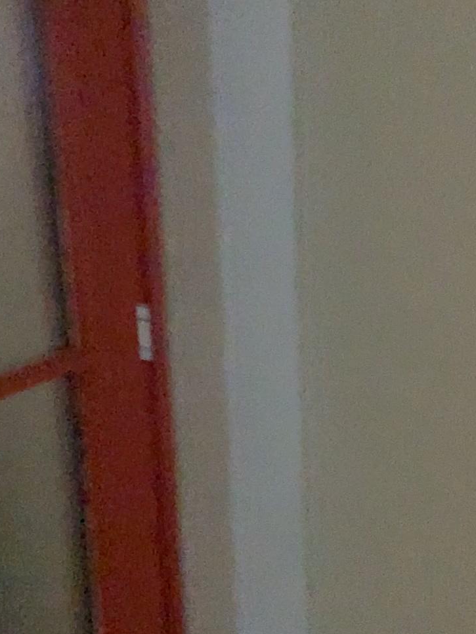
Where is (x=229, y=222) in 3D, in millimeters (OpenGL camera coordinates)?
(-15, 153, -1693)

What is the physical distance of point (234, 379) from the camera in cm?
177

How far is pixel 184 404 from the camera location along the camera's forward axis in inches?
66.1

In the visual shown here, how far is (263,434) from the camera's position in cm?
184

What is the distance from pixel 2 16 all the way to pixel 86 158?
339 millimetres

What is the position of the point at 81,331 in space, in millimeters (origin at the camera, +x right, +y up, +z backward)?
(-229, -21, -1519)

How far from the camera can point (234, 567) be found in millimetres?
1804

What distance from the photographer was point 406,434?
6.03 feet

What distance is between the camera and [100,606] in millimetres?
1601

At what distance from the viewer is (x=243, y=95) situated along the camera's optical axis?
5.59 ft

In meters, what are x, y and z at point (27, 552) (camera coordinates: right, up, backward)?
(-0.38, -0.42, -1.86)

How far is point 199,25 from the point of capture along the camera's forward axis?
1541mm

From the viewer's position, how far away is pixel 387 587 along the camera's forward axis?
1931 mm
